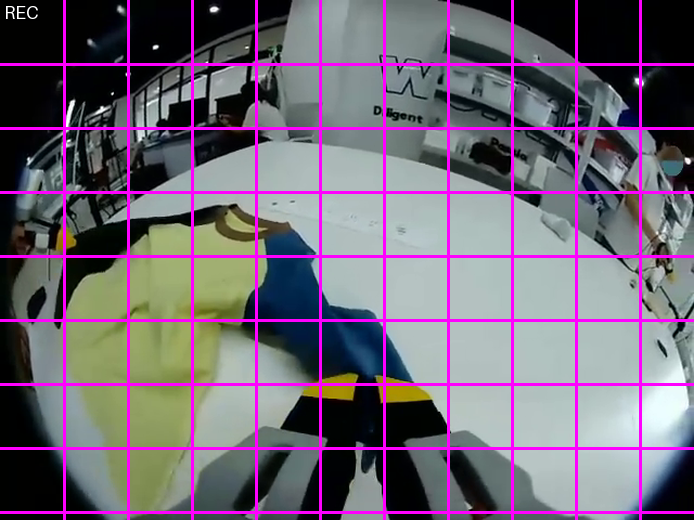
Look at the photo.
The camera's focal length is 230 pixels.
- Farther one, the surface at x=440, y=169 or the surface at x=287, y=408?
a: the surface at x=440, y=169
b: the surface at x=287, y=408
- a
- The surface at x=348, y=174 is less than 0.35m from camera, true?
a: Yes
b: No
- b
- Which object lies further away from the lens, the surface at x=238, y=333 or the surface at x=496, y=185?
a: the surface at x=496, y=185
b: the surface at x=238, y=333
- a
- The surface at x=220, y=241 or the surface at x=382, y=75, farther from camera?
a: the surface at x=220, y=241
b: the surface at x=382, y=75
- b
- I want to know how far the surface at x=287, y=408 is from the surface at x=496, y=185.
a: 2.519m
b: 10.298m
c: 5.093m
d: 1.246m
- a
